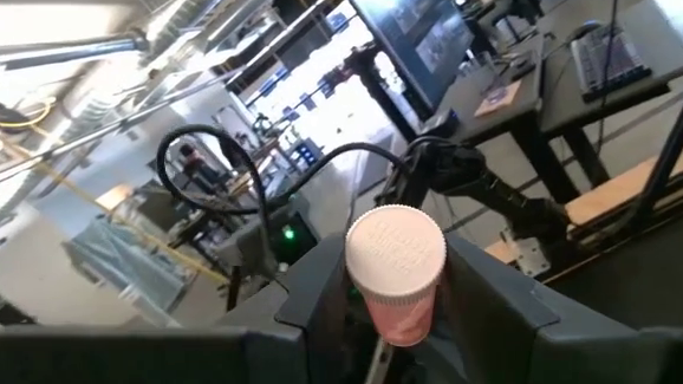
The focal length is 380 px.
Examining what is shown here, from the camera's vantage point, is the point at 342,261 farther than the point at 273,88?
No

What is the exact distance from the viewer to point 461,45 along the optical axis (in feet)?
4.73

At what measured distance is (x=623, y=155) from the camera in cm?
194.4

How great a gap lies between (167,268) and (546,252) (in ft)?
16.74

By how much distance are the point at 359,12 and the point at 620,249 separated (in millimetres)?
809

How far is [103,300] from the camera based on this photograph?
188.21 inches

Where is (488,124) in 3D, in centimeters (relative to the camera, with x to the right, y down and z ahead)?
(40.9, -18.7, 104.4)

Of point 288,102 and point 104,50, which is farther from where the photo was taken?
point 288,102

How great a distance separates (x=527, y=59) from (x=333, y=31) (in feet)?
13.54

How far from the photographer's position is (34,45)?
337.2 centimetres

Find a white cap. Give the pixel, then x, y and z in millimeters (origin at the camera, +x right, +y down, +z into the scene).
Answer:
(397, 251), at (14, 15, 97)

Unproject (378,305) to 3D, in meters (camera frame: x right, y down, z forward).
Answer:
(0.010, 0.030, 0.102)

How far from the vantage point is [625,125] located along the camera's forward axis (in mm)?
2107

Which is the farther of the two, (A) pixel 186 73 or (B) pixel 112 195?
(A) pixel 186 73

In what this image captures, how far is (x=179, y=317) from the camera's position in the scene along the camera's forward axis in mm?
4895

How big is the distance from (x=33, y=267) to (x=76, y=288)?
502 millimetres

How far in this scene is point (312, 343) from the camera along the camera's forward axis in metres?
0.07

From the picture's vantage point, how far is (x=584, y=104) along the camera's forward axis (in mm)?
982
